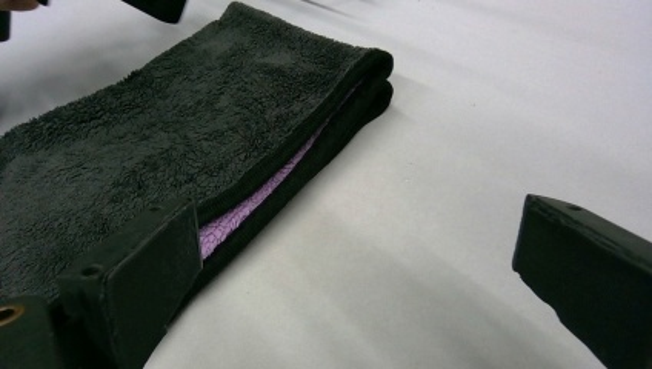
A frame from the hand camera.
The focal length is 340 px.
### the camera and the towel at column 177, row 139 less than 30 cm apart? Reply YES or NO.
YES.

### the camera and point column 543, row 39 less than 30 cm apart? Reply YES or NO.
YES.

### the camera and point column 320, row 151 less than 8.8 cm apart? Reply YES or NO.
NO.

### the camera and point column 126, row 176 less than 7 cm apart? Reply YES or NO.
NO.

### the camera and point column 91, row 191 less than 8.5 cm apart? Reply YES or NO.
NO.

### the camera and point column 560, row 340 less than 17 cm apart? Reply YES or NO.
YES.

